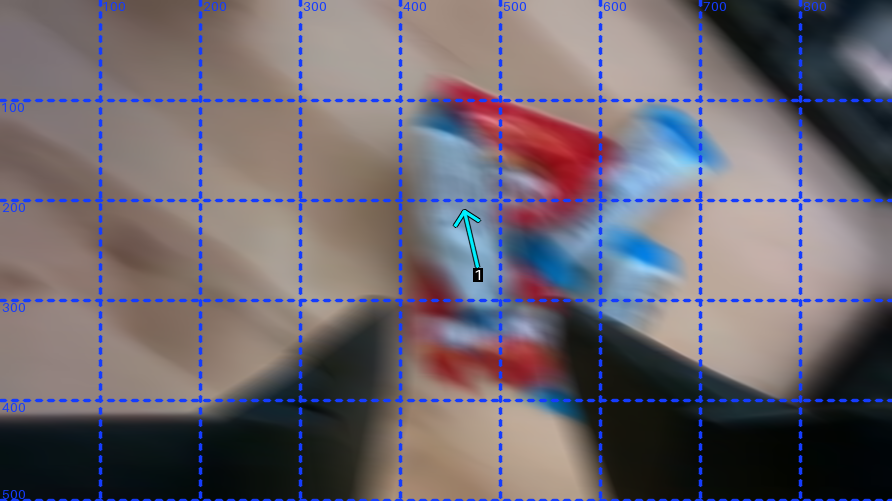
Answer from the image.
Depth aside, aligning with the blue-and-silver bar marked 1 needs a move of 0.3 centimetres left and 0.7 centimetres up.
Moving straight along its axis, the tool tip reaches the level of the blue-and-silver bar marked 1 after 7.4 centimetres.
